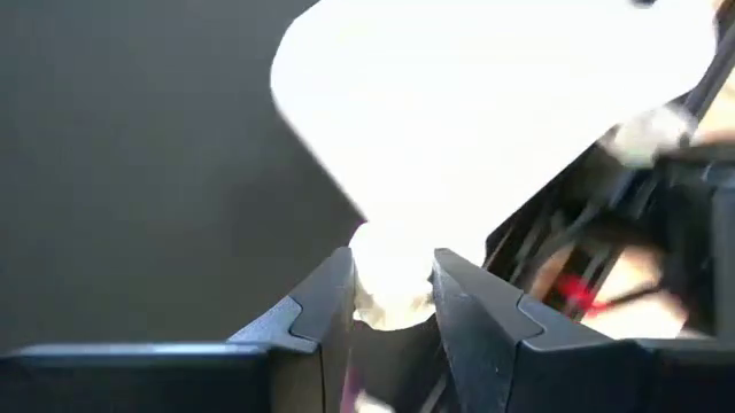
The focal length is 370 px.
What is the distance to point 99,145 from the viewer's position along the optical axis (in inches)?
8.84

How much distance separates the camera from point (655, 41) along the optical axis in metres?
0.214

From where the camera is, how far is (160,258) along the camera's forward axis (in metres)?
0.241

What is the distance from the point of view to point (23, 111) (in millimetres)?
215

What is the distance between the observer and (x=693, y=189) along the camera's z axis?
161mm

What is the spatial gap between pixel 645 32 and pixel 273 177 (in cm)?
23.8

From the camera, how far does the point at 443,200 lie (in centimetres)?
21.4

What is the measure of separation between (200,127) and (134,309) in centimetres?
12.6

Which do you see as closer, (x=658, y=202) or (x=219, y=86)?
(x=658, y=202)

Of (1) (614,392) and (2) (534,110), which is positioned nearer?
(1) (614,392)

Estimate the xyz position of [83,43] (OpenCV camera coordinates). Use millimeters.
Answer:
(-166, -95, 215)

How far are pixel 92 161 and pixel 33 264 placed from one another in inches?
2.90

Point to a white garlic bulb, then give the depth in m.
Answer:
[388,290], 0.099 m

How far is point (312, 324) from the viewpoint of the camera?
0.064 meters

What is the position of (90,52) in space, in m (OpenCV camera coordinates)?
(-0.163, -0.090, 0.216)

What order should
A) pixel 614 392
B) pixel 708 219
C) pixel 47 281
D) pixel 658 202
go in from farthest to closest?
1. pixel 47 281
2. pixel 658 202
3. pixel 708 219
4. pixel 614 392

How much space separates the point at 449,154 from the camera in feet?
0.693

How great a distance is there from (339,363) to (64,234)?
23.6cm
